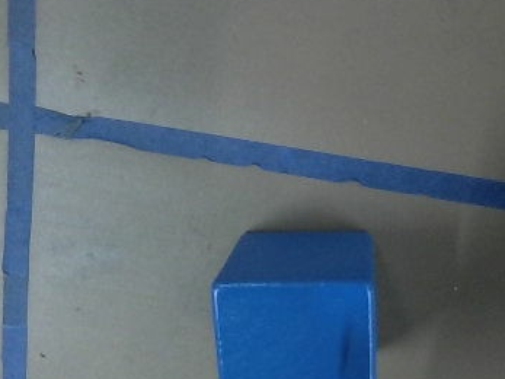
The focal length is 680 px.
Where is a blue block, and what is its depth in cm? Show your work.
Position in the image: (296, 290)
Endpoints: (215, 328), (375, 322)
Size in the image = sqrt((375 - 215)^2 + (328 - 322)^2) = 160 px
Real size: about 4.9 cm
Depth = focal length * real size / size in the image = 680 * 4.9 / 160 = 20.8 cm
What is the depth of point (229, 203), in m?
0.247
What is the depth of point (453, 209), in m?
0.240
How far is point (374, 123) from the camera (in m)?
0.234
